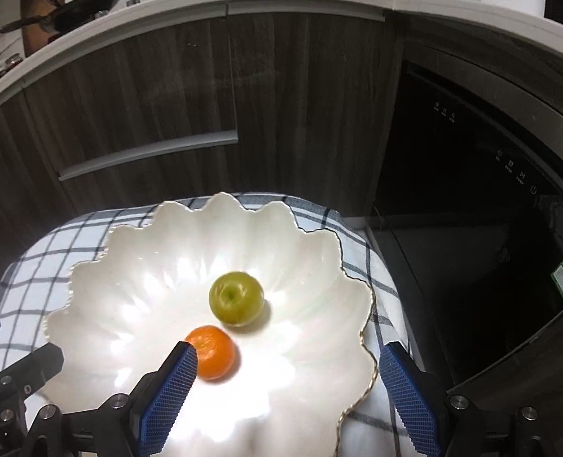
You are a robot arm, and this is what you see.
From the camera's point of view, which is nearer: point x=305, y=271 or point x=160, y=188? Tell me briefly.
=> Point x=305, y=271.
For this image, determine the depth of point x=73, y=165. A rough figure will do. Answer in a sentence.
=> I'd say 0.65 m.
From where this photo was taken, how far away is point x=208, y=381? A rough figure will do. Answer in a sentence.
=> The depth is 0.20 m.
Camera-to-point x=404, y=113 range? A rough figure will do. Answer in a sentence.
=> The depth is 0.58 m.
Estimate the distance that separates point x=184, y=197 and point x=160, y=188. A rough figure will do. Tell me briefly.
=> Close to 0.08 m.
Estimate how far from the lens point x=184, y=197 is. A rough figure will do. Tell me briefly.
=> 0.80 m from the camera.
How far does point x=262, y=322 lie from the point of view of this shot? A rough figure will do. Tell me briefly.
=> Roughly 0.24 m from the viewpoint.
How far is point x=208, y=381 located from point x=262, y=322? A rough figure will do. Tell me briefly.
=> roughly 0.07 m
